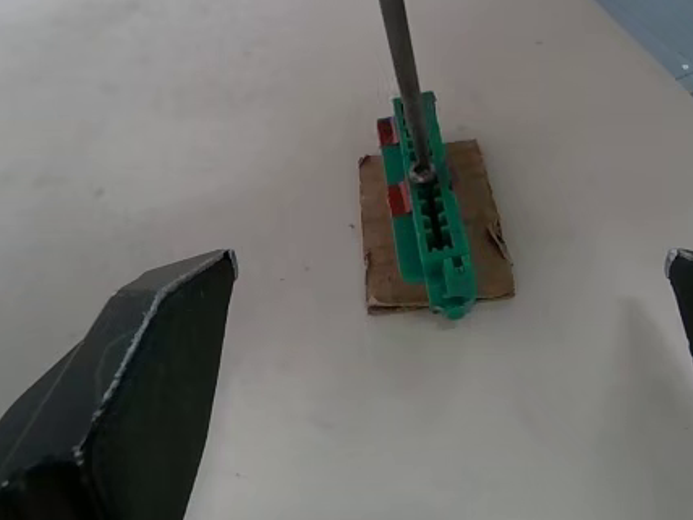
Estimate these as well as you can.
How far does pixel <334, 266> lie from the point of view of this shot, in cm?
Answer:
about 13.6 cm
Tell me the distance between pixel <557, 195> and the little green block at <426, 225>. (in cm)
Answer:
about 3.9 cm
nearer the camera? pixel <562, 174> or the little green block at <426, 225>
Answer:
the little green block at <426, 225>
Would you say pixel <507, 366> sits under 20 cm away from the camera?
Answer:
yes
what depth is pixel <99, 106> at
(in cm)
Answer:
about 18.1 cm
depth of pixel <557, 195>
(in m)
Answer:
about 0.135 m
